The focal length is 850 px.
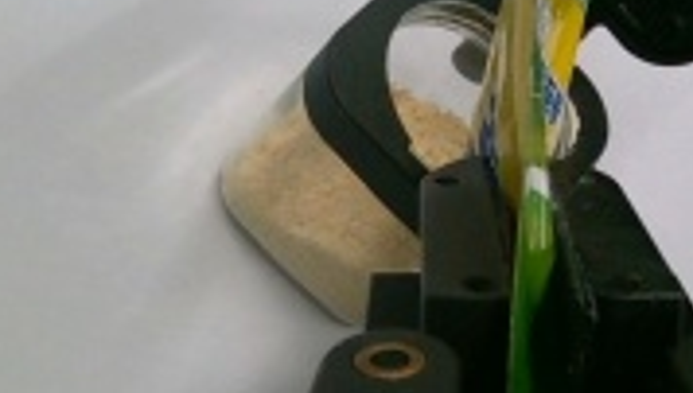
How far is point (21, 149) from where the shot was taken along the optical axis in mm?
245

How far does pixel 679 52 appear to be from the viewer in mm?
231

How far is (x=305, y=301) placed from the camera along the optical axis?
26.8cm

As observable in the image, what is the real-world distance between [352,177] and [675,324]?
0.149 metres

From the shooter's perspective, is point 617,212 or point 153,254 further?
point 153,254

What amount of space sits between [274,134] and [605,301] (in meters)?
0.180

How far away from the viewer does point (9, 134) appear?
0.803ft

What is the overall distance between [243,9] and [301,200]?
3.42 inches

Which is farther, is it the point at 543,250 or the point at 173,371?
the point at 173,371

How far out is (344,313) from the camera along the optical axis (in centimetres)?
26.3

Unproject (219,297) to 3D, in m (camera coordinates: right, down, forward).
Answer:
(-0.037, 0.030, 0.256)

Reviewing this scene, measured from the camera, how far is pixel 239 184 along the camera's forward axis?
25.6 centimetres

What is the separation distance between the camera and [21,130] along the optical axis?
0.247 meters

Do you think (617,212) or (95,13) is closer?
(617,212)

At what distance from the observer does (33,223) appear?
9.42 inches

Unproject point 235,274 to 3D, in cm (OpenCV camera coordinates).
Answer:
(-3.3, 2.4, 26.1)

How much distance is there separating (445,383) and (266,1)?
0.246 metres
